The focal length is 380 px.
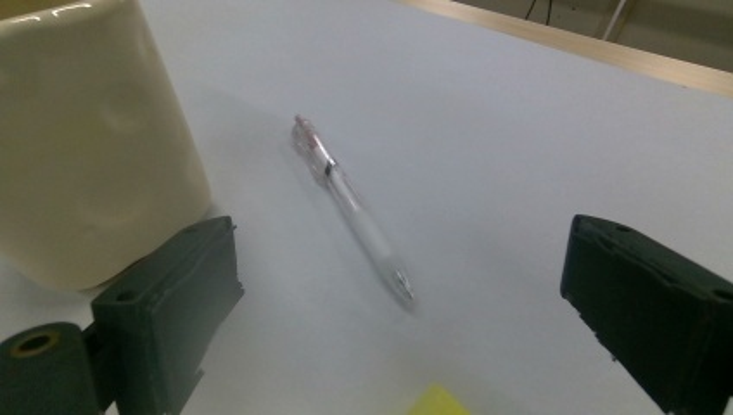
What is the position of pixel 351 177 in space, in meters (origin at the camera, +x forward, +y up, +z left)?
(0.218, 0.017, 0.008)

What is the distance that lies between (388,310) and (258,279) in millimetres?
60

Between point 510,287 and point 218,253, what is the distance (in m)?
0.134

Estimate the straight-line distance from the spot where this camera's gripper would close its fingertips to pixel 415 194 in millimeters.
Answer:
99

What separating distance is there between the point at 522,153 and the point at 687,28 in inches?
52.98

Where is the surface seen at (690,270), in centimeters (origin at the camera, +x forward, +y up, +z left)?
(6.7, -1.2, -5.9)

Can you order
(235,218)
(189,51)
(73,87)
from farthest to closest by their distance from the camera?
(189,51), (235,218), (73,87)

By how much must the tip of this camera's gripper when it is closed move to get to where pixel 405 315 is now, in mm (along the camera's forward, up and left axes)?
(48, -40, -8)

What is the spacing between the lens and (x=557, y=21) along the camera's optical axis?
50.85 inches

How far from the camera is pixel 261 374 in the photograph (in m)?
0.144

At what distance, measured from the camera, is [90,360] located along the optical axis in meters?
0.058

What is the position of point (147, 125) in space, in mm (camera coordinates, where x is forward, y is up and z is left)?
(140, 31, 82)

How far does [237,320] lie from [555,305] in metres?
0.138

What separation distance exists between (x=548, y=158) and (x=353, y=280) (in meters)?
0.147

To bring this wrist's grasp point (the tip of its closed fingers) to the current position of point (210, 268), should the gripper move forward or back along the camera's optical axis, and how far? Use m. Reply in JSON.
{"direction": "back", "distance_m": 0.033}

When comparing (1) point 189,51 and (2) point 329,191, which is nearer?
(2) point 329,191

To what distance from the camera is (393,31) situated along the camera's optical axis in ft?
1.143

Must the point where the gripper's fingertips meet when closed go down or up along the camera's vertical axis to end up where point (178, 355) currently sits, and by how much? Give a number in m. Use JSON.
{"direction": "down", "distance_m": 0.020}

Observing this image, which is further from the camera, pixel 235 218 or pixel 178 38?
pixel 178 38

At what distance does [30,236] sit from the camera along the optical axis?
0.429ft

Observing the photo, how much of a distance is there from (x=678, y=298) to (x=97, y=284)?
0.641 ft

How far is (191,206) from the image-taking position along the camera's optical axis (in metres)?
0.176

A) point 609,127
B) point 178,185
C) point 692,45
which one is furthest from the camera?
point 692,45

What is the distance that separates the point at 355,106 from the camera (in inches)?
10.49

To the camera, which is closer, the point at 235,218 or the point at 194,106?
the point at 235,218

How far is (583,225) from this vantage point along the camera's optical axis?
0.087 m

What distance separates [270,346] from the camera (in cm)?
15.1
